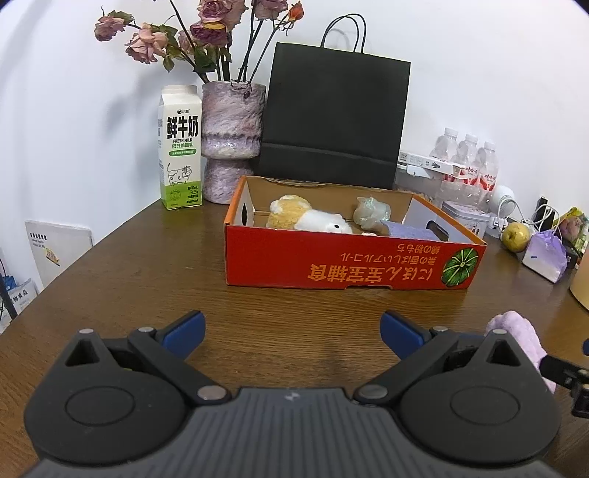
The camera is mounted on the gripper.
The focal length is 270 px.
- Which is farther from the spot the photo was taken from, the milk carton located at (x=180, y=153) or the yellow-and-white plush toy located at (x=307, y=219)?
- the milk carton
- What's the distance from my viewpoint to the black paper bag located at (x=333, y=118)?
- 45.8 centimeters
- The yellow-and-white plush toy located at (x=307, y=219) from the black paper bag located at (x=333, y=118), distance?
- 21.9 centimeters
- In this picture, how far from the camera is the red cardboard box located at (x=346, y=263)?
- 28.9 centimeters
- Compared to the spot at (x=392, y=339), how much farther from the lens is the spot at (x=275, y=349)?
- 9.6 centimeters
